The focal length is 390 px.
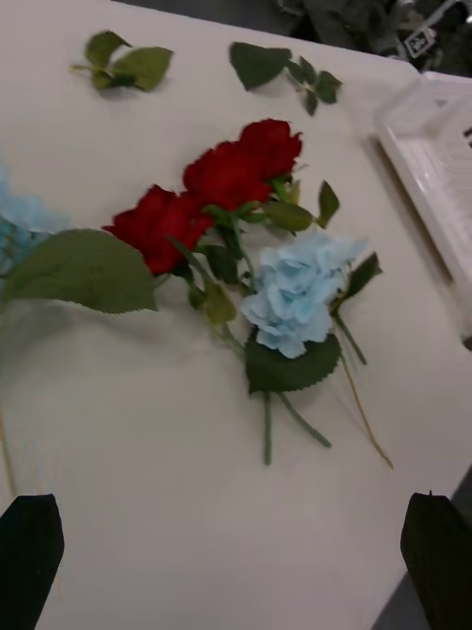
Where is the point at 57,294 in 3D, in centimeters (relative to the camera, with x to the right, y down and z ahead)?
(-12.3, -1.4, 26.9)

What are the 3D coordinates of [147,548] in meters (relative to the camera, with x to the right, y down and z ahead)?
(-0.064, 0.173, 0.283)

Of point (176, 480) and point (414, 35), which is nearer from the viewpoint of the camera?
point (176, 480)

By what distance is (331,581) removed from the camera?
36.0 centimetres

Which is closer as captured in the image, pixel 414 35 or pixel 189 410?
pixel 189 410

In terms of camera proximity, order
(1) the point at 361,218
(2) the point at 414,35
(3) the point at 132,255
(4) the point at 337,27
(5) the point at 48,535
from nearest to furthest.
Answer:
(5) the point at 48,535
(3) the point at 132,255
(1) the point at 361,218
(2) the point at 414,35
(4) the point at 337,27

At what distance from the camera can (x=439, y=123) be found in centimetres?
79.9

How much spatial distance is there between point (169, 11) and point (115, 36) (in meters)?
1.671

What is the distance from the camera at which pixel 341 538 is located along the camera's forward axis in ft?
1.247

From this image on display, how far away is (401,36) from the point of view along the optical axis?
2.009 m

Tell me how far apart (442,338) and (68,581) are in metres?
0.577

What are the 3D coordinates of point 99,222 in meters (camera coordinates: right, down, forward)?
(-0.120, -0.083, 0.345)

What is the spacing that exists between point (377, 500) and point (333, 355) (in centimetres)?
19.3

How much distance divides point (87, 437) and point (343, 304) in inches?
13.47

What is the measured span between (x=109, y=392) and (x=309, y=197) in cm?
37.3

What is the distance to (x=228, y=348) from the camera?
1.240ft

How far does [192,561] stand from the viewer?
0.977 feet

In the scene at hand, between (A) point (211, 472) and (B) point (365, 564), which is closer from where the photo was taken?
(A) point (211, 472)

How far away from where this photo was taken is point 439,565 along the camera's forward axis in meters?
0.087

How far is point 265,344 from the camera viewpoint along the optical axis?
1.195 ft

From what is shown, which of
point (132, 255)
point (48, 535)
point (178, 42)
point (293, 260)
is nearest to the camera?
point (48, 535)

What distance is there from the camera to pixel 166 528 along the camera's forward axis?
0.295 meters

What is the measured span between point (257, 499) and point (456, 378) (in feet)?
1.342
